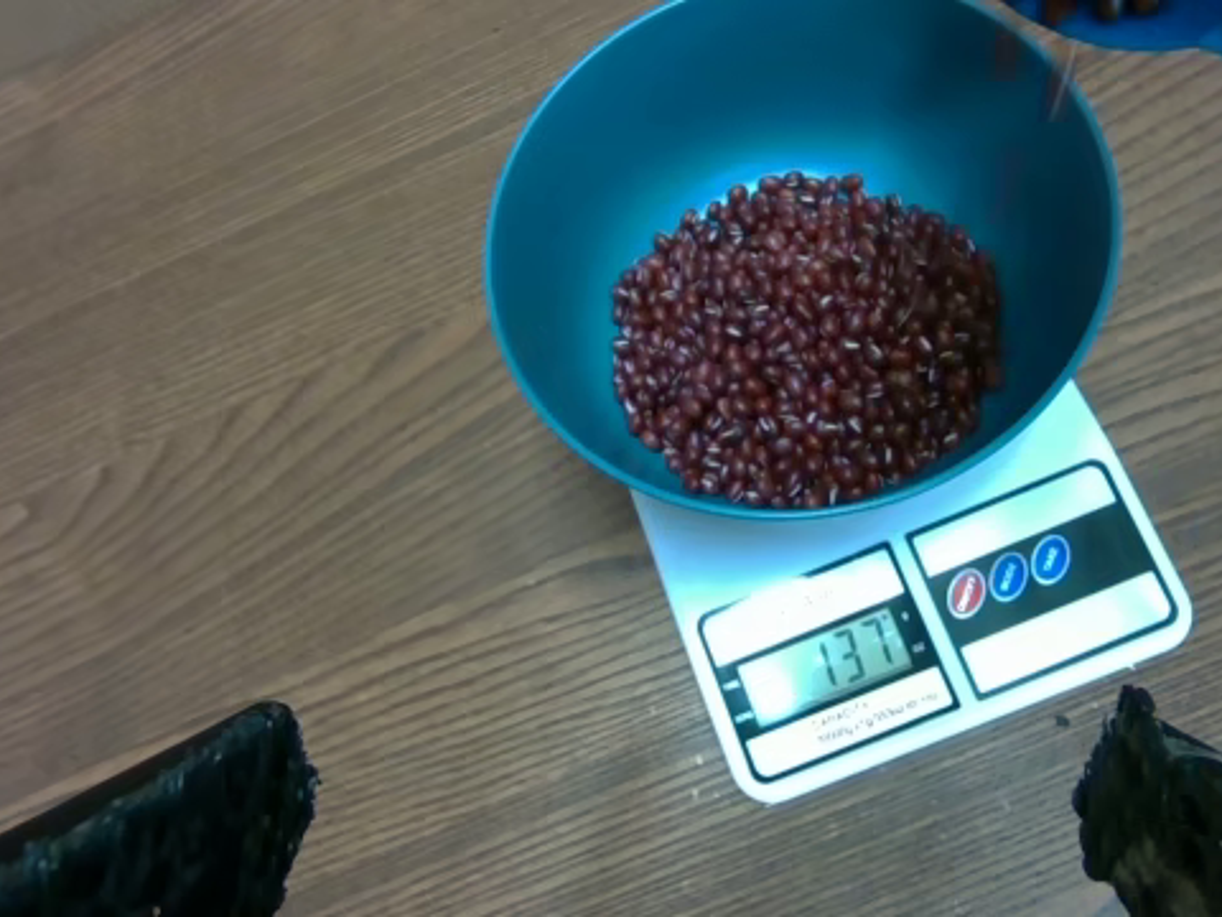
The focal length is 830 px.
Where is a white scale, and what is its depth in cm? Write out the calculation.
Location: (889, 622)
Edge pixels: (687, 656), (1135, 493)
Apparent size = sqrt((1135 - 687)^2 + (656 - 493)^2) = 477 px
True size ≈ 15.3 cm
Distance = focal length * true size / apparent size = 830 * 15.3 / 477 = 26.6 cm
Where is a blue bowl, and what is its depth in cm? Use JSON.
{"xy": [737, 90], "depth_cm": 27.4}
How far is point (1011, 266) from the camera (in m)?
0.259
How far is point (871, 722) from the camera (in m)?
0.257
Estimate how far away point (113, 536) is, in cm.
33.8
